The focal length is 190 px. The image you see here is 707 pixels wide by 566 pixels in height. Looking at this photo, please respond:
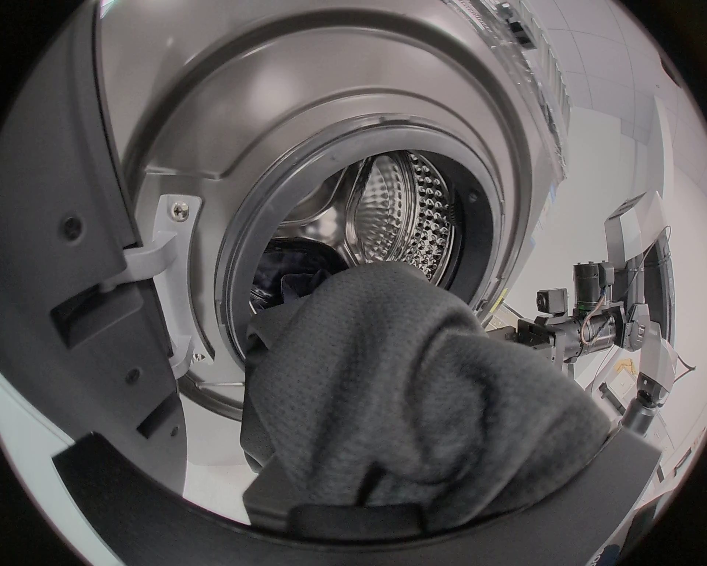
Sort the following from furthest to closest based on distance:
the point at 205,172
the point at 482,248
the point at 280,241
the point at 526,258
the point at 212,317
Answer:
the point at 280,241, the point at 526,258, the point at 482,248, the point at 212,317, the point at 205,172

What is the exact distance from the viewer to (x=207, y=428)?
15.7 cm

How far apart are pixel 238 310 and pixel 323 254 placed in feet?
1.073

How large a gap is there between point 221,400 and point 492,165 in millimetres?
366

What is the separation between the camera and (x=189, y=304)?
0.097m

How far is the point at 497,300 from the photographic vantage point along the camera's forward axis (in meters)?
0.295

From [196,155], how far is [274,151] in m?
0.040

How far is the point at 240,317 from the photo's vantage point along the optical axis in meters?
0.118

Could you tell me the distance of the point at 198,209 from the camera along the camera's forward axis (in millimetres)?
78

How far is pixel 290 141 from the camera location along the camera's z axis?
0.264 ft

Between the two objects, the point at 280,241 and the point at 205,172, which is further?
the point at 280,241

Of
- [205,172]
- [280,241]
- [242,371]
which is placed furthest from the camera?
[280,241]

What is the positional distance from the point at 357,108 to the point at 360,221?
1.134 feet

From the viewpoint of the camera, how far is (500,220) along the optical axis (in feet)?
0.593

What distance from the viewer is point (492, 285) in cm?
26.7

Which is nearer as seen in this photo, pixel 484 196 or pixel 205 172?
pixel 205 172

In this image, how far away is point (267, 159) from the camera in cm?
8.1

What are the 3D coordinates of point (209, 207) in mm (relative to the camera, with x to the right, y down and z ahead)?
(-74, -39, 80)

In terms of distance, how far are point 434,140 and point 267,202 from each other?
4.45 inches

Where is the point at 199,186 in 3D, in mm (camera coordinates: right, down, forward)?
(-77, -48, 73)

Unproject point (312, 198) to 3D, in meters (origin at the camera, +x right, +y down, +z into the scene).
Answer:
(-0.081, -0.168, 0.359)

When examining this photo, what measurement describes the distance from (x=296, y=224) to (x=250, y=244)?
29.9 cm

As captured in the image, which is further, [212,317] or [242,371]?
[242,371]
